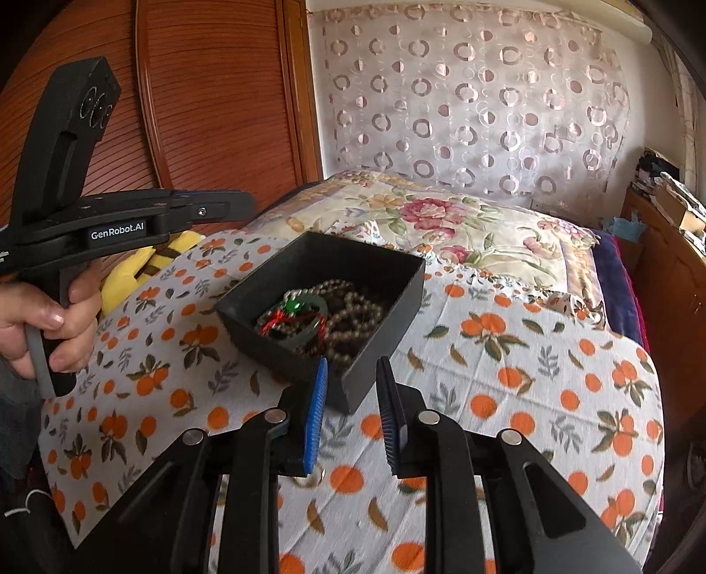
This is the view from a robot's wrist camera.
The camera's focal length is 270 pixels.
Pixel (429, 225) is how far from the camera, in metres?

0.954 metres.

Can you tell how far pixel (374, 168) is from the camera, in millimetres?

It's 2039 millimetres away.

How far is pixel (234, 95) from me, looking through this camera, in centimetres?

77.4 centimetres, roughly.

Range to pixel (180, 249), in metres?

Around 0.553 metres.

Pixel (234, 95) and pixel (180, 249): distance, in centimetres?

roughly 71.9 centimetres

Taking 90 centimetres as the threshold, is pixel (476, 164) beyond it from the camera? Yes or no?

Yes

